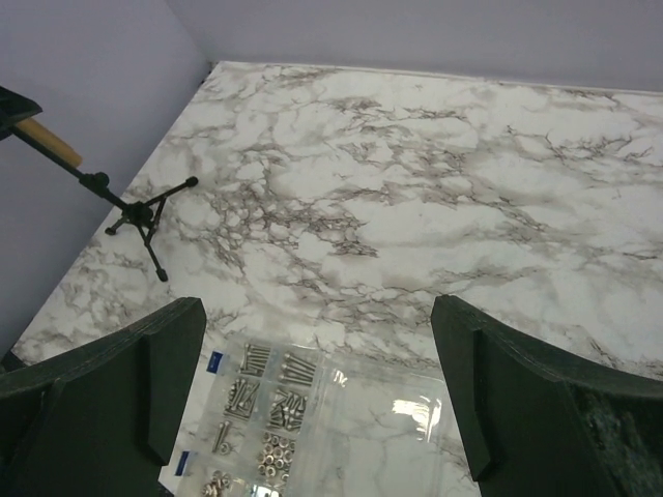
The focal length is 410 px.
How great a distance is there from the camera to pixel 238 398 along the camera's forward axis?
1.684 ft

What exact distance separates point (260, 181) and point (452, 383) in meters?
0.600

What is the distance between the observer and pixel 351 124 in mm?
674

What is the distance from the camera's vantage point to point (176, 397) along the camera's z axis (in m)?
0.121

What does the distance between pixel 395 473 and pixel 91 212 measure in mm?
729

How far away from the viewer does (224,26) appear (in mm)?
807

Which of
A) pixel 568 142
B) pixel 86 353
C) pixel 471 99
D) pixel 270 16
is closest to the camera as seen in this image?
pixel 86 353

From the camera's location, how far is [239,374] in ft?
1.734

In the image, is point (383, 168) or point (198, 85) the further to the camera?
point (198, 85)

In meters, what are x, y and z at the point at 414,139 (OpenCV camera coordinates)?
(0.122, -0.169, 0.616)

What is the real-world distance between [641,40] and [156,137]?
84.9 cm

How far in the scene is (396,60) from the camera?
687 mm

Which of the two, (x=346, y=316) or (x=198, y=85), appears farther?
(x=198, y=85)

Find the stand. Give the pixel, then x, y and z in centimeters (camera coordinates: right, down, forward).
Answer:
(140, 215), at (-32.0, -5.7, 66.7)

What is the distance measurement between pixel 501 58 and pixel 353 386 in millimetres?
508

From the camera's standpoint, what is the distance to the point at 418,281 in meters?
0.511

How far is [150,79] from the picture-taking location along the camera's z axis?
2.721 feet

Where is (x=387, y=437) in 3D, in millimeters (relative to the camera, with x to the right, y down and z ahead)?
(59, 204, 441)
